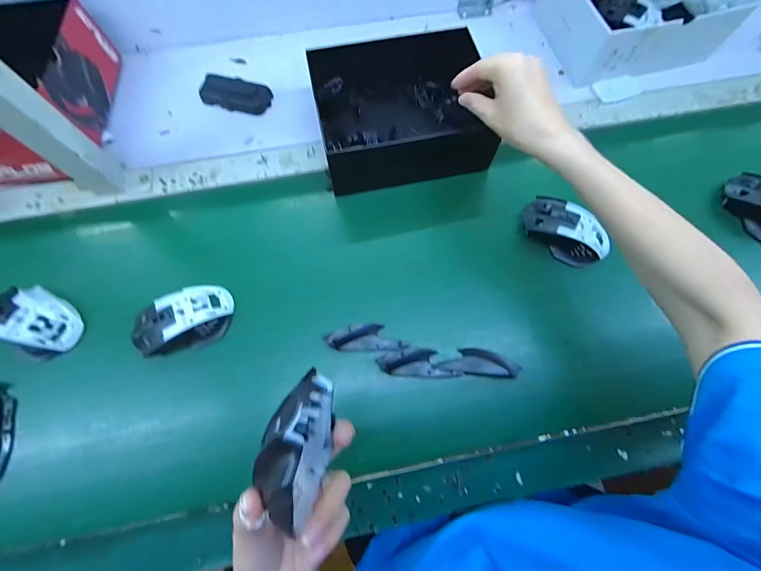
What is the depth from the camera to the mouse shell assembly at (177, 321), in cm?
40.4
